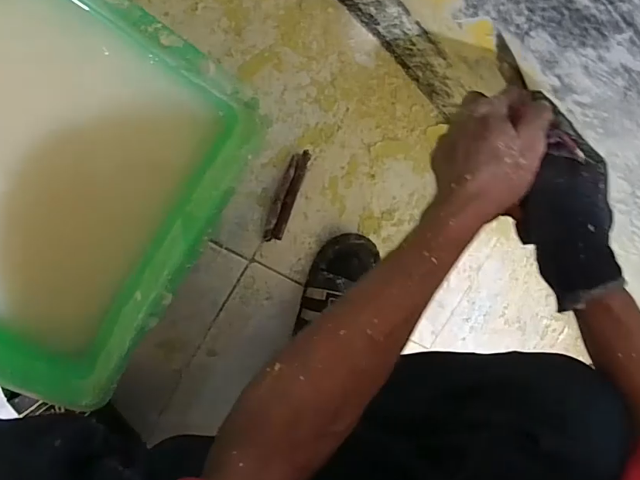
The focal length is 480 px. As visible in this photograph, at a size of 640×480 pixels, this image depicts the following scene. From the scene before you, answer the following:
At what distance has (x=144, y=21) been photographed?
0.942 ft

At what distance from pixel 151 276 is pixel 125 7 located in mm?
215

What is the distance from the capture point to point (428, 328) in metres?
0.773

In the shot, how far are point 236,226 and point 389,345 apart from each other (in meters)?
0.275

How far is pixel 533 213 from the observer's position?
1.053 ft

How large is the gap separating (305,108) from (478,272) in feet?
1.479

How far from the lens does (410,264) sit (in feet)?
0.970

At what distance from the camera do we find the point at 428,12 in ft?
1.345

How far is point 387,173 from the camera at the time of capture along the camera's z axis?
2.001ft

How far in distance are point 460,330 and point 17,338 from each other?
0.711m

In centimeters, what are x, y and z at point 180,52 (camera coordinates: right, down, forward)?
(-9.8, -13.2, 30.5)

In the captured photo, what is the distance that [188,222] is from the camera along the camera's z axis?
37.7 cm

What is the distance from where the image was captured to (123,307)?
387 mm

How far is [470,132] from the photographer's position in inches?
12.77

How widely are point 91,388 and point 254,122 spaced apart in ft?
0.856

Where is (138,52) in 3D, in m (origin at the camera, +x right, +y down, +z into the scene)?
(-0.142, -0.147, 0.332)

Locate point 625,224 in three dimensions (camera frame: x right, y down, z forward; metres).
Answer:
(0.401, -0.024, 0.531)
